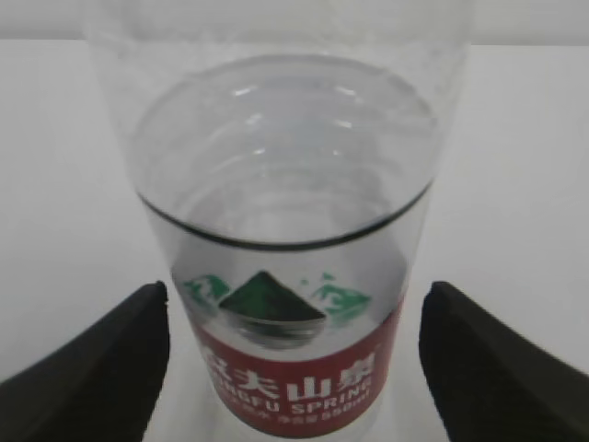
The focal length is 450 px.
distance camera to the surface at 80,130: 0.306 metres.
the surface at 414,61/the surface at 501,170 farther from lens: The surface at 414,61.
camera range to the surface at 514,302: 0.204 metres.
closer to camera (the surface at 25,251 vs the surface at 38,170): The surface at 25,251.
the surface at 494,185 depth: 0.257 metres.
the surface at 501,170 to the surface at 414,61 dist: 0.136 metres.
